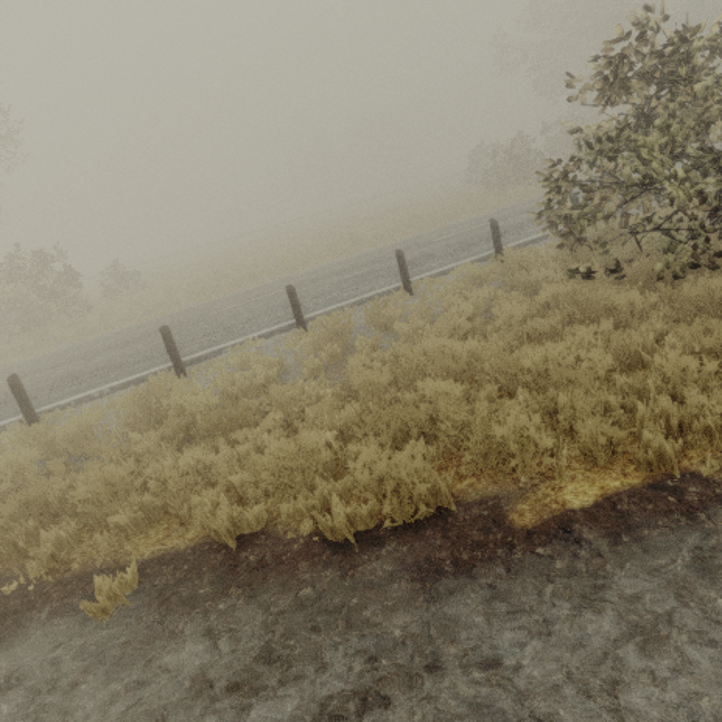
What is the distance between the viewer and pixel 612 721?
271 centimetres

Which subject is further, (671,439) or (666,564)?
(671,439)

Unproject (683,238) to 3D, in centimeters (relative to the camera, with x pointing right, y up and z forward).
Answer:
(442, 169, 683)

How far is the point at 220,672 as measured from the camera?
3540 mm

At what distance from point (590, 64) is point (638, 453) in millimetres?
5809

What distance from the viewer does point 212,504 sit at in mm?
5085

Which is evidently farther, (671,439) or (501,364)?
(501,364)

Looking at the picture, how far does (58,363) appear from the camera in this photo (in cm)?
1259

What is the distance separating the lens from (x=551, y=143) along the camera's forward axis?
1207 inches

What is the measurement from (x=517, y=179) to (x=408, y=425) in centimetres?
2709

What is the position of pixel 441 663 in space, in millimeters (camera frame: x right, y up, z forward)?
(499, -1886, 3207)

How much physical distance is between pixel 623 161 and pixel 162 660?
7483mm

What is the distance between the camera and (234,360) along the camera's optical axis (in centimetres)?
907

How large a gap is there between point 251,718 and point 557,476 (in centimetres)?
296

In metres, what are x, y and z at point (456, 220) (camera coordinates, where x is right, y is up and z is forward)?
(4.29, 6.37, 22.20)

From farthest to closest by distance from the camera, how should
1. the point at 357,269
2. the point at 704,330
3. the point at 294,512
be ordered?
the point at 357,269 → the point at 704,330 → the point at 294,512

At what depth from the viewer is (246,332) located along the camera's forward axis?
1105cm

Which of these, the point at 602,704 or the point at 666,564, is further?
the point at 666,564

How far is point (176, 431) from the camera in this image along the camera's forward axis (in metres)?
6.87

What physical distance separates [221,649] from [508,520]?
240 cm

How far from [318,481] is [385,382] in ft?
5.35

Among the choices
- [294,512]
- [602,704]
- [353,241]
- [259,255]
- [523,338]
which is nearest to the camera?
[602,704]

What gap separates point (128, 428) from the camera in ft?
23.0
